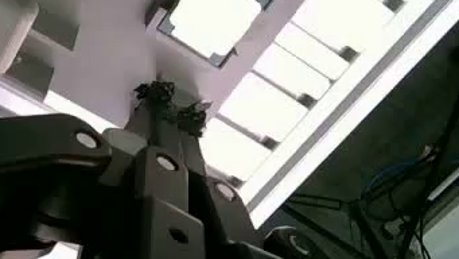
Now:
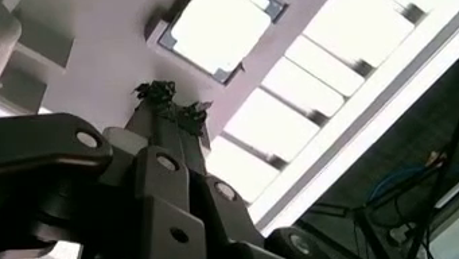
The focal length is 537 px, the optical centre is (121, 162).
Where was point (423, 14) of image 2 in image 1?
[402, 2]
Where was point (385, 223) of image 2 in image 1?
[380, 216]
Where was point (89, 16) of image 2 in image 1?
[94, 5]
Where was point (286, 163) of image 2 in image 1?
[276, 144]
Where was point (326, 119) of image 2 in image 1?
[314, 101]
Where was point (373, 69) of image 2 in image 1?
[357, 54]
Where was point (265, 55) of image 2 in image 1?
[256, 41]
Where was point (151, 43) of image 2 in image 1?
[151, 29]
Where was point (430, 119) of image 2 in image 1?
[423, 114]
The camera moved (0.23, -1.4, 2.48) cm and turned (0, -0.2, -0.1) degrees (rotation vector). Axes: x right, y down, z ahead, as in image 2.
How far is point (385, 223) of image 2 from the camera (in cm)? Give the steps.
In image 1: (380, 216)
Lens distortion: small
With the camera's turn undone = (380, 216) rotated by (0, 0.2, 0.1) degrees = (382, 217)
Shift in y = 217 − 223 = -6 px, too small to triangulate
Depth ≈ 138.1 cm
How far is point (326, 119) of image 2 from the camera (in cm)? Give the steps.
In image 1: (314, 101)
Lens distortion: small
With the camera's turn undone = (314, 101) rotated by (0, 0.2, 0.1) degrees = (316, 101)
Shift in y = 101 − 119 = -18 px
Pixels from centre = 101 − 162 = -61 px
Depth = (focal length × move down − pixels from centre × move ahead) ÷ shift = (537 × (-1.4) − (-61) × 2.48) ÷ (-18) = (-751.8 − (-151.28)) ÷ (-18) = -600.52 ÷ (-18) = 33.4 cm
